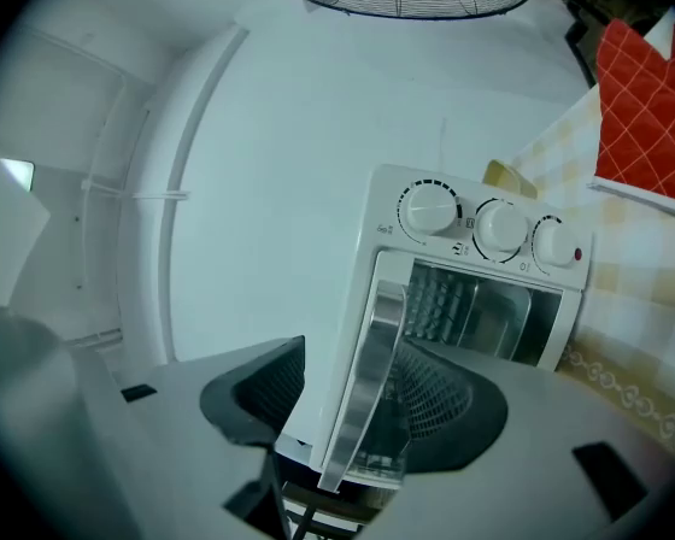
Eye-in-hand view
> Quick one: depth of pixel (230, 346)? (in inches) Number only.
29.1
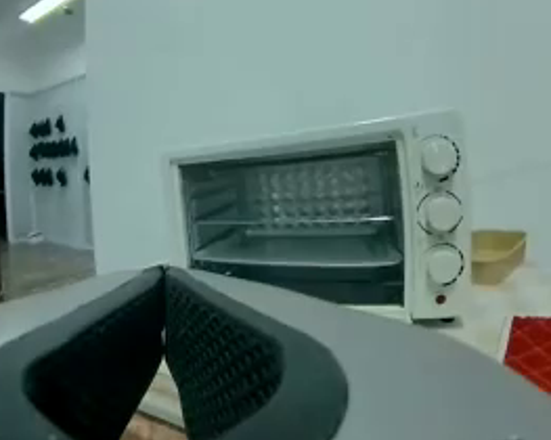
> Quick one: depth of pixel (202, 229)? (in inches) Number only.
21.4
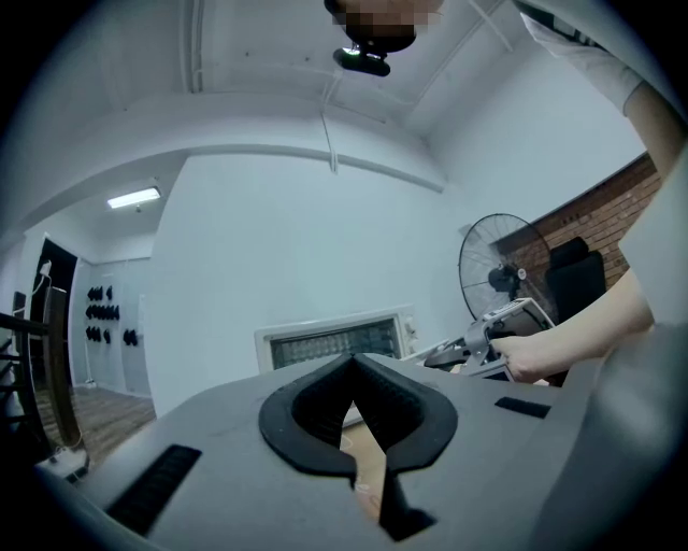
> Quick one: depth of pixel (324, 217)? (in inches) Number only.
36.2
